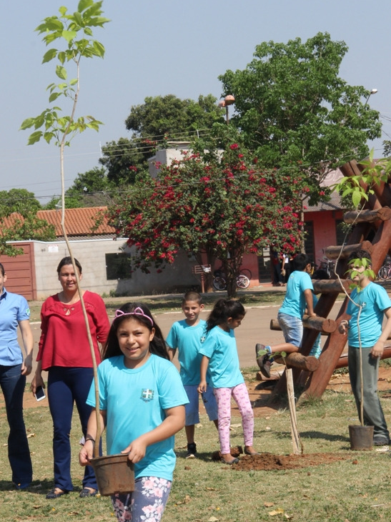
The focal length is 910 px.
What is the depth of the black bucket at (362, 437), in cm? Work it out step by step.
Edges: (360, 424), (360, 450)
True span ≈ 25.4 cm
Span in pixels = 450 − 424 = 26 px
Distance from the camera = focal length × true span / span in pixels = 910 × 25.4 / 26 = 889.0 cm
